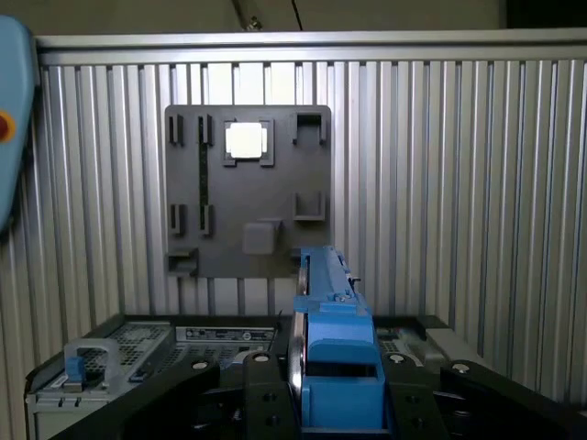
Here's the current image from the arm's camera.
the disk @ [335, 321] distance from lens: 11.0 centimeters
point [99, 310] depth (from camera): 47.2 centimeters
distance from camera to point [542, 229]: 46.2 centimeters
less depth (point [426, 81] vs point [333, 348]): Point [333, 348]
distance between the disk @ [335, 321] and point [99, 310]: 45.7 centimeters
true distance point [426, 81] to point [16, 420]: 69.9 centimeters
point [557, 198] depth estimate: 46.0 centimeters
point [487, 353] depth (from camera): 47.4 centimeters
